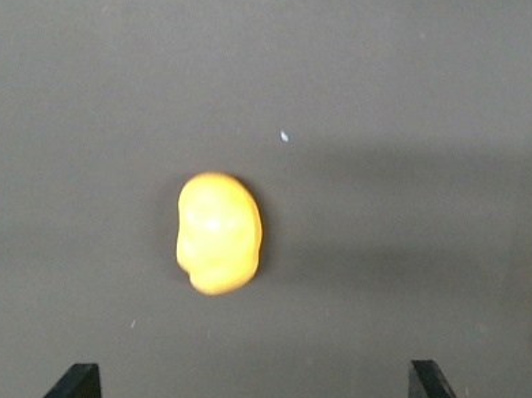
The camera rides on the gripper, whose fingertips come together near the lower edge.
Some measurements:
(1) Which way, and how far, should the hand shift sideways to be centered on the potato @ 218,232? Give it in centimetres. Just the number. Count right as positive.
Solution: -4.3
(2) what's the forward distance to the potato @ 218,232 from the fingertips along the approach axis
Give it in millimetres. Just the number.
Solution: 227
